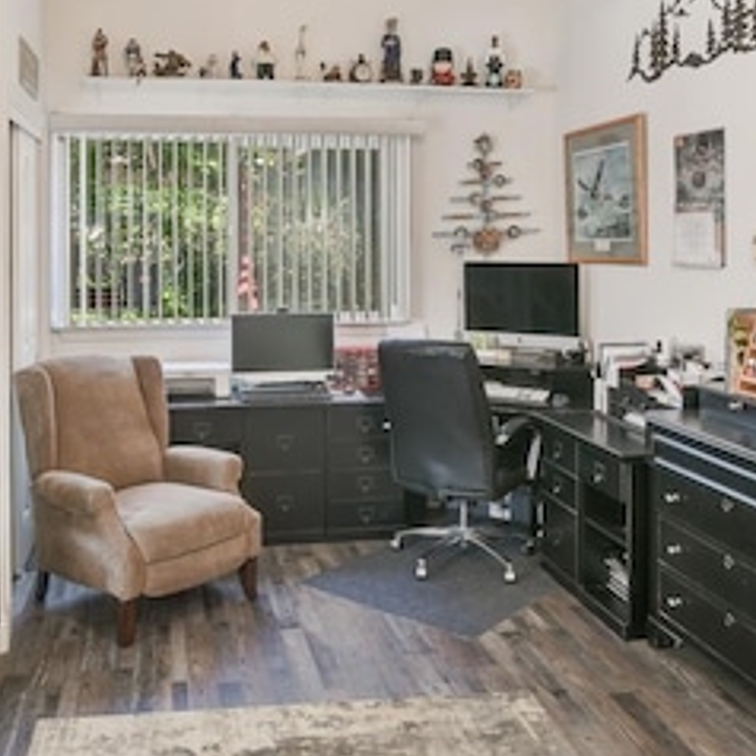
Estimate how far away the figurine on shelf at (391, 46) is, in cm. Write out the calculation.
Edge pixels: (392, 18), (391, 83)
True span ≈ 34.4 cm
Span in pixels = √((392 − 391)² + (83 − 18)²) = 65 px
Focal length ≈ 960 px
Depth = focal length × true span ÷ span in pixels = 960 × 34.4 ÷ 65 = 508.1 cm
